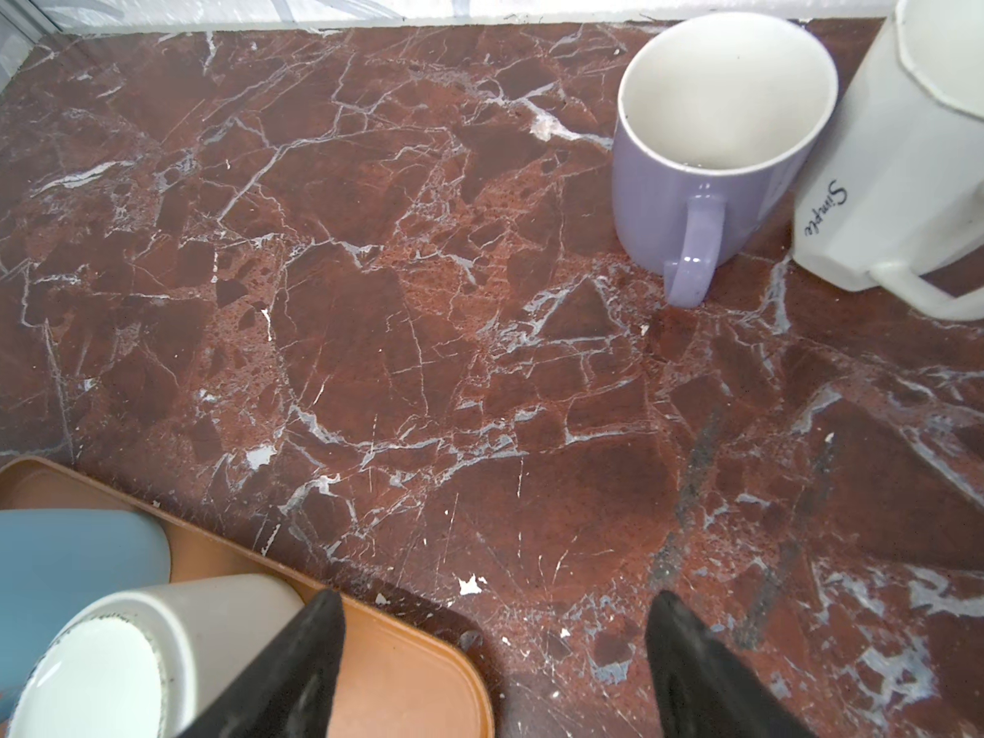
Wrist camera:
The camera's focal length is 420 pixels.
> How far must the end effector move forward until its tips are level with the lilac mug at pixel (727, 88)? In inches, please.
7.5in.
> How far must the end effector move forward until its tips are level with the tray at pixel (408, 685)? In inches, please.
2.3in.
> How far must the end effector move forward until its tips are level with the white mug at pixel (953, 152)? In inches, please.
3.6in.
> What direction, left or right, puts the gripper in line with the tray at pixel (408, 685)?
Left.
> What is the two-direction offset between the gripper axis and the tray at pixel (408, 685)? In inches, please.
Left by 1.5in, then down by 5.3in.
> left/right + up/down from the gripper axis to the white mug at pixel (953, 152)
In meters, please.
Right by 0.157m, then up by 0.087m.
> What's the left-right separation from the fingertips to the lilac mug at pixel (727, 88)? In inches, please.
Right by 5.0in.
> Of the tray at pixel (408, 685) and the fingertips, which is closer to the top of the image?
The fingertips.
